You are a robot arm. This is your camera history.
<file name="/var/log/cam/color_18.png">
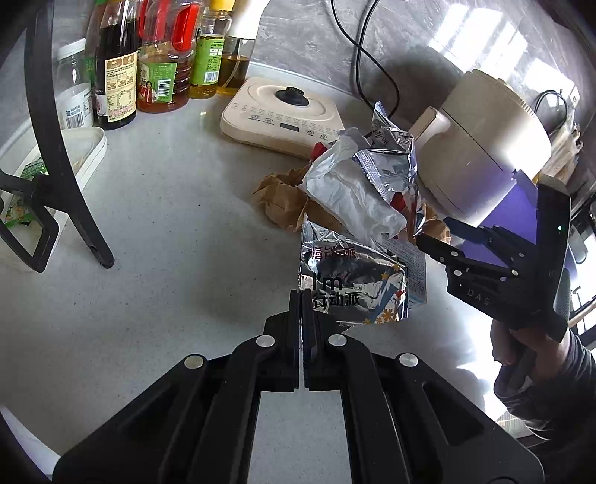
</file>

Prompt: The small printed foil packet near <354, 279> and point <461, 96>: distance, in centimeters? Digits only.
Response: 39.6

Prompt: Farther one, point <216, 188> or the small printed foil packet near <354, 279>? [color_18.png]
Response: point <216, 188>

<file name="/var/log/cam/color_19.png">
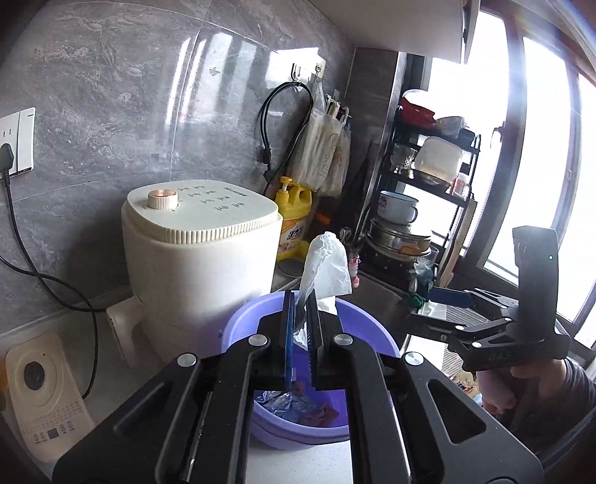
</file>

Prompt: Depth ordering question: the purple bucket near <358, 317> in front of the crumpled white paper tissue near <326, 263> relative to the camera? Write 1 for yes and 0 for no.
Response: 0

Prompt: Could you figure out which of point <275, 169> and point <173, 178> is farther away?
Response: point <275, 169>

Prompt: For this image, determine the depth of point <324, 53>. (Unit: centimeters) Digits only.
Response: 52.6

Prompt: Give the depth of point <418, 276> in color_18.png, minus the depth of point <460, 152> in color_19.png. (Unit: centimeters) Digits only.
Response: -30.7

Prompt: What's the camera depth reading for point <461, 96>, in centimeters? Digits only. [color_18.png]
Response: 26.5

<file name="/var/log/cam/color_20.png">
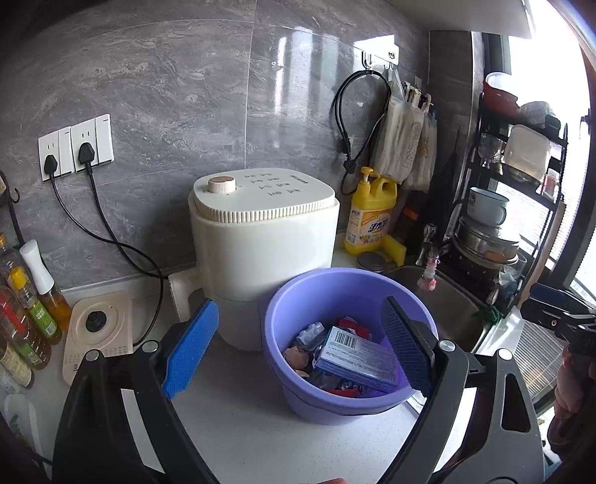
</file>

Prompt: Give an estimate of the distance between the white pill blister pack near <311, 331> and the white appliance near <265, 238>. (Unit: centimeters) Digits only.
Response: 16.3

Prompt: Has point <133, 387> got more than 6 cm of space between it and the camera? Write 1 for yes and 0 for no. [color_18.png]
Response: 1

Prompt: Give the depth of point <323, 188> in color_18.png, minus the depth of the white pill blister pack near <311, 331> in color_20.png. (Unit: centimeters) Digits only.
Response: -15.2

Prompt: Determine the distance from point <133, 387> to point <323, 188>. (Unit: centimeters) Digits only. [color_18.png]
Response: 19.3

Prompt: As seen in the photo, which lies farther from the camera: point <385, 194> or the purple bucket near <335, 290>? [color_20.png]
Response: point <385, 194>

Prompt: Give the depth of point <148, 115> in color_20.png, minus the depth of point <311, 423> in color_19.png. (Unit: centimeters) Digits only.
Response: 7.9

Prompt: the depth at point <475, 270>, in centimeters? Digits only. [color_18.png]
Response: 14.1

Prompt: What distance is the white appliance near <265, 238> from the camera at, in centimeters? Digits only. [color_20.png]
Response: 25.0

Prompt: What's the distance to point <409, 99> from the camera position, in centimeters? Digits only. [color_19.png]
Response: 56.1

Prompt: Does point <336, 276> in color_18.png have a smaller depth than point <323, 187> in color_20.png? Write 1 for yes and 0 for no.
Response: 1

